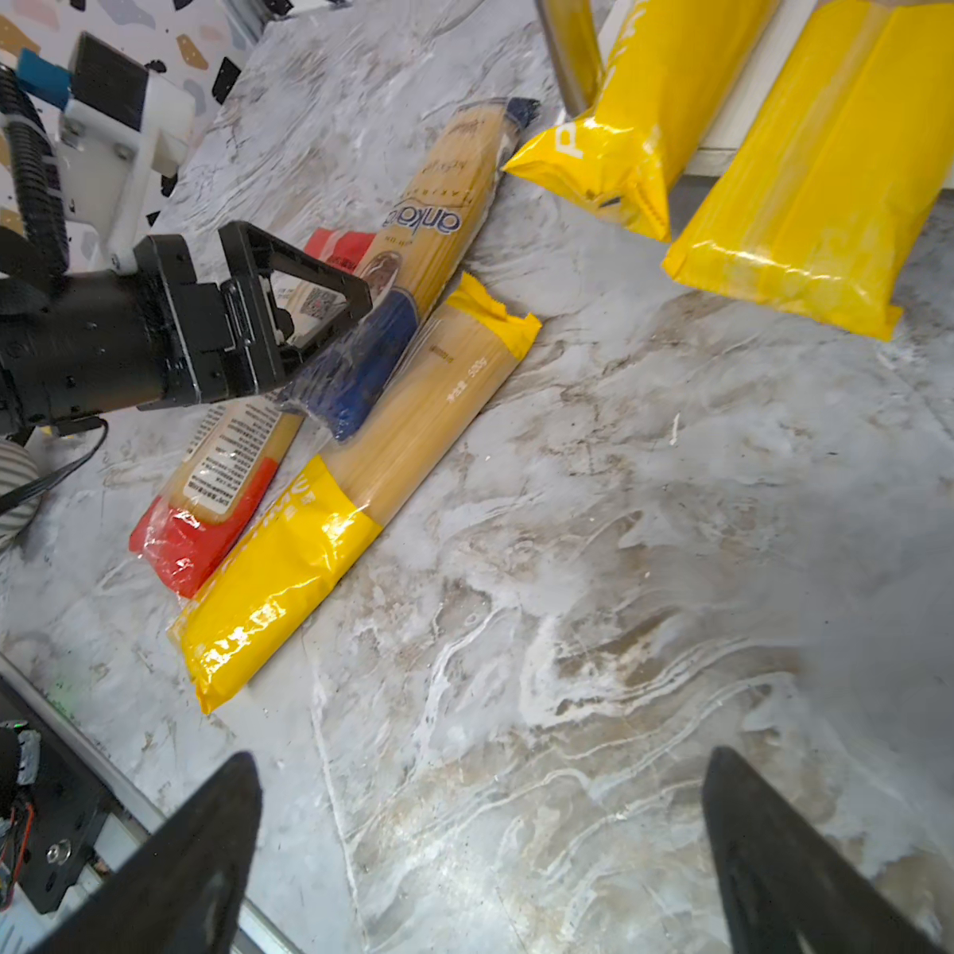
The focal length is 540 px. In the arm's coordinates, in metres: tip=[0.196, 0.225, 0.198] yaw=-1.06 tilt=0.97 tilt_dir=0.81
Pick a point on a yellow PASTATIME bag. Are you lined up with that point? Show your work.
Yellow PASTATIME bag: pixel (295, 554)
Going straight down, the gripper lands at: (636, 753)
Offset right in the picture ≈ -0.185 m
Offset up in the picture ≈ 0.104 m
Picture right, in the arm's axes = (cos(yaw), sin(yaw)) = (cos(-1.06), sin(-1.06)) = (0.489, -0.872)
Picture up, in the arm's axes = (-sin(yaw), cos(yaw)) = (0.872, 0.489)
Move = offset right × picture right + offset up × picture up = -0.185 × (0.489, -0.872) + 0.104 × (0.872, 0.489) = (0.000, 0.212) m
Goal = tip + move = (0.196, 0.225) + (0.000, 0.212) = (0.196, 0.437) m
Distance to move = √(0.000² + 0.212²) = 0.212 m
Lined up (within 0.02 m)? 0.212 ≥ 0.02, so no
